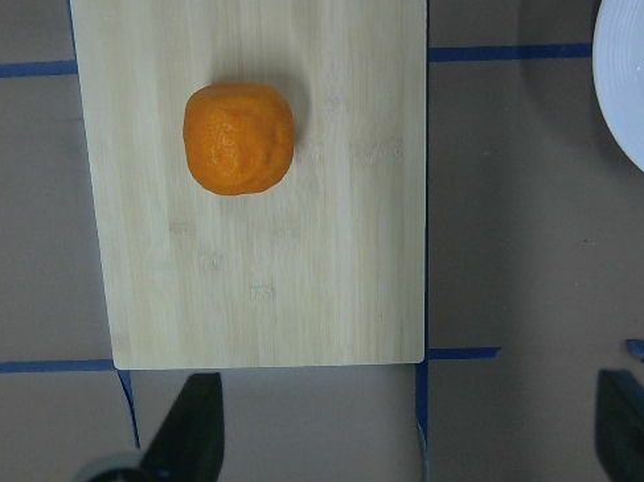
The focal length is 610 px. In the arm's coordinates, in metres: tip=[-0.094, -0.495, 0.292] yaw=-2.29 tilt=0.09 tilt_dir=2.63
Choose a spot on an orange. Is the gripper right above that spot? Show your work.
Orange: at (237, 124)
Where the gripper would land: (368, 166)
Offset right in the picture ~ -0.080 m
Offset up in the picture ~ 0.043 m
Picture right, in the arm's axes = (cos(yaw), sin(yaw)) = (cos(-2.29), sin(-2.29)) = (-0.659, -0.752)
Picture up, in the arm's axes = (-sin(yaw), cos(yaw)) = (0.752, -0.659)
Move = offset right * picture right + offset up * picture up = -0.080 * (-0.659, -0.752) + 0.043 * (0.752, -0.659) = (0.085, 0.032) m
Goal = tip + move = (-0.094, -0.495) + (0.085, 0.032) = (-0.009, -0.463) m
Distance to move = sqrt(0.085**2 + 0.032**2) = 0.091 m
Lined up (within 0.02 m)? 0.091 >= 0.02, so no
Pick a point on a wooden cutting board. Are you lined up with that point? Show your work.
Wooden cutting board: at (298, 274)
Where the gripper would land: (368, 166)
Offset right in the picture ~ -0.054 m
Offset up in the picture ~ -0.082 m
Picture right, in the arm's axes = (cos(yaw), sin(yaw)) = (cos(-2.29), sin(-2.29)) = (-0.659, -0.752)
Picture up, in the arm's axes = (-sin(yaw), cos(yaw)) = (0.752, -0.659)
Move = offset right * picture right + offset up * picture up = -0.054 * (-0.659, -0.752) + (-0.082) * (0.752, -0.659) = (-0.026, 0.095) m
Goal = tip + move = (-0.094, -0.495) + (-0.026, 0.095) = (-0.120, -0.400) m
Distance to move = sqrt((-0.026)**2 + 0.095**2) = 0.098 m
Lined up (within 0.02 m)? 0.098 >= 0.02, so no
